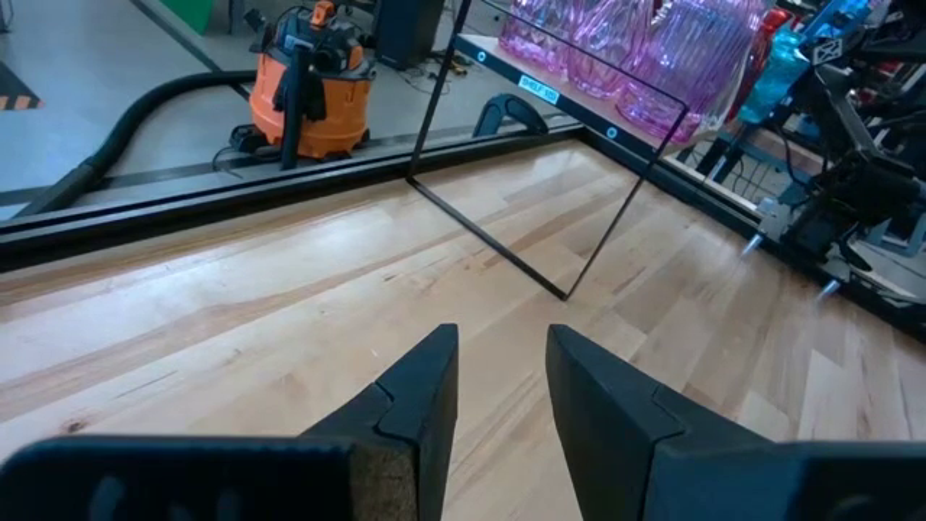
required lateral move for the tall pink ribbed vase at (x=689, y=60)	right
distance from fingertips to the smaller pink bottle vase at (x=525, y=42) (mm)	353
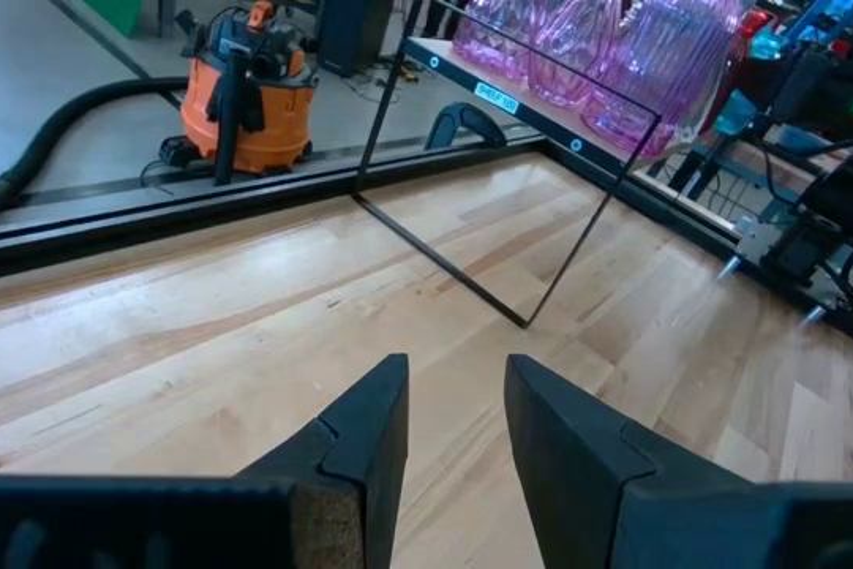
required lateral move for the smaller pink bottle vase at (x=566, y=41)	right
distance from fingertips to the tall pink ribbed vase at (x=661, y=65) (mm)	310
